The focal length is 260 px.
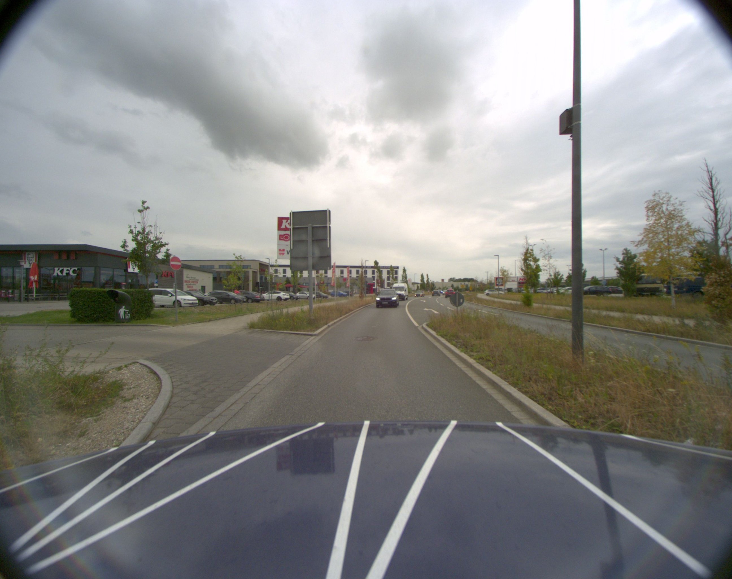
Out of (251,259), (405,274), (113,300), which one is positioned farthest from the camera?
(251,259)

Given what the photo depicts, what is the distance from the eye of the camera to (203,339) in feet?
27.9

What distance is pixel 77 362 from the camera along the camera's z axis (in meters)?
5.64

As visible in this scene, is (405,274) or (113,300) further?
(405,274)

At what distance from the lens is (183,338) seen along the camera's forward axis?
8.55 metres

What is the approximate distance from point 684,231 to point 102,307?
30.1 m

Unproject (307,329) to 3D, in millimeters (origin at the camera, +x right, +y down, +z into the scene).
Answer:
(-2435, 1484, 10374)

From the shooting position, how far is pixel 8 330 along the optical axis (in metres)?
9.94

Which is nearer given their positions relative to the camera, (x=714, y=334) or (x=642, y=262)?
(x=714, y=334)

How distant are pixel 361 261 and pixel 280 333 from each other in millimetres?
21480

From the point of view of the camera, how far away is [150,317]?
42.4 ft

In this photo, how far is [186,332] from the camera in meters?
9.75

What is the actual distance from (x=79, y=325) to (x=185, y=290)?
41.4m

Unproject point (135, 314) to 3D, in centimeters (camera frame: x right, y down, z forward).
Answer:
(-1086, 105, 1201)

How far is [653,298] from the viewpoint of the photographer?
2218 cm

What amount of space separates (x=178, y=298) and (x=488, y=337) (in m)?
24.2

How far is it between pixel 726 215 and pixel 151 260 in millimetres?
22667

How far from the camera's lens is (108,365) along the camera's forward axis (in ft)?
18.2

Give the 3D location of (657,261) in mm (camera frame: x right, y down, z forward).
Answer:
(17943, -1887, 15931)

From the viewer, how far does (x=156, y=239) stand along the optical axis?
1363cm

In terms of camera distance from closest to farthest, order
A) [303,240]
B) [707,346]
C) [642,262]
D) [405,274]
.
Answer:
[707,346]
[303,240]
[642,262]
[405,274]

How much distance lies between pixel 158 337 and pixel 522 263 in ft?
70.4

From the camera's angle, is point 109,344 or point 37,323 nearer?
point 109,344
